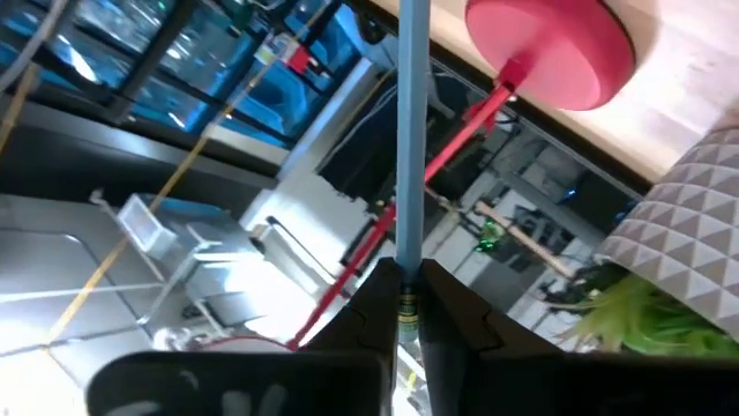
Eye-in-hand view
please estimate depth for the spot at column 537, row 227
[m]
~3.31 m
Let me know the depth of the spot at column 513, row 384. [m]
~0.05 m
Estimate the distance that separates the spot at column 124, row 320 and the spot at column 194, row 289. [m]
~0.78 m
From this vantage point, how far off is the spot at column 229, row 216? [m]
~5.09 m
distance from the spot at column 513, row 384 to the spot at column 229, row 216? [m]
~5.41 m
For the spot at column 194, row 289 and the spot at column 124, row 320, which is farther from the camera?
the spot at column 194, row 289
Which is more close to camera, the spot at column 187, row 302 or the spot at column 654, row 57?
the spot at column 654, row 57
